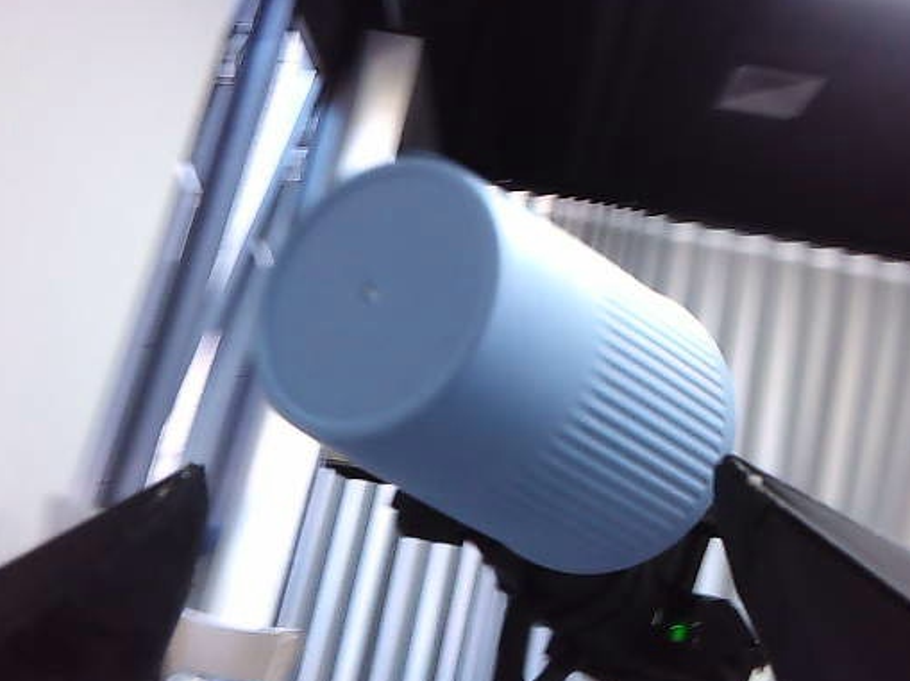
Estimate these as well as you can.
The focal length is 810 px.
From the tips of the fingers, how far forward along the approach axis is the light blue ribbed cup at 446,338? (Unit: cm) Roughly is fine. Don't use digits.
six centimetres
